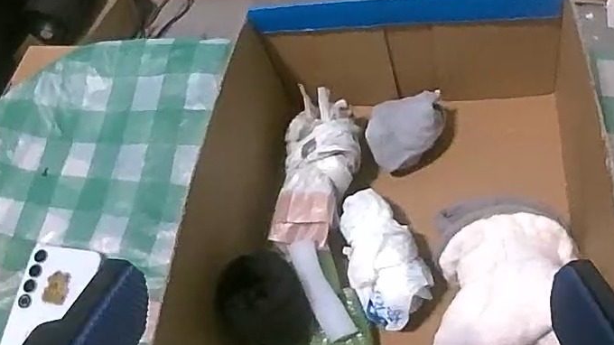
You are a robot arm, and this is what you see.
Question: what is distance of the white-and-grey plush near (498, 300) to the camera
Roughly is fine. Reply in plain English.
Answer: I'd say 27 cm.

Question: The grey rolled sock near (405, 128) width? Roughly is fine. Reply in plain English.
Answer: I'd estimate 6 cm.

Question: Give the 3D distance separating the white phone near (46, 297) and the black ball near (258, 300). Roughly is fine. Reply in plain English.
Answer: The distance is about 20 cm.

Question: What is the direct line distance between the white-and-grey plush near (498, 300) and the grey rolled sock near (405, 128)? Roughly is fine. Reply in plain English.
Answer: 14 cm

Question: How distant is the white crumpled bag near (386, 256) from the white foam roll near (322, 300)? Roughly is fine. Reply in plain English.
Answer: Close to 5 cm.

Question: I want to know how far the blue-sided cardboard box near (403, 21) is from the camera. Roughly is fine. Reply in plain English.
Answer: Approximately 37 cm.

